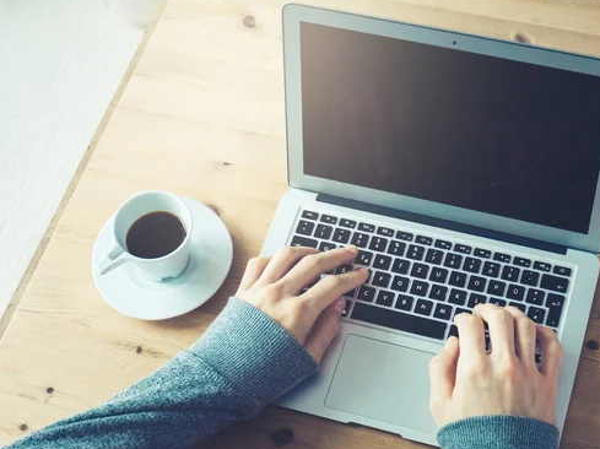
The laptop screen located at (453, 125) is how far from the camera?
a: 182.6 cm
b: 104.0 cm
b: 104.0 cm

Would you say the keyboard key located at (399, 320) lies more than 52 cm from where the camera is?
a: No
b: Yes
b: Yes

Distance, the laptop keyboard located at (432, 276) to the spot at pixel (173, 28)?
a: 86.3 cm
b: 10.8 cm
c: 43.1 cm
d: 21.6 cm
c: 43.1 cm

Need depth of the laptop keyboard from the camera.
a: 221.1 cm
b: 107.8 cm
b: 107.8 cm

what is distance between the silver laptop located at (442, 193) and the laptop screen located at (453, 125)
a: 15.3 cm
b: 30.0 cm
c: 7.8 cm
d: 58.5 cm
c: 7.8 cm

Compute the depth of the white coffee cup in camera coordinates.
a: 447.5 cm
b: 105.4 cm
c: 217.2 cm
b: 105.4 cm

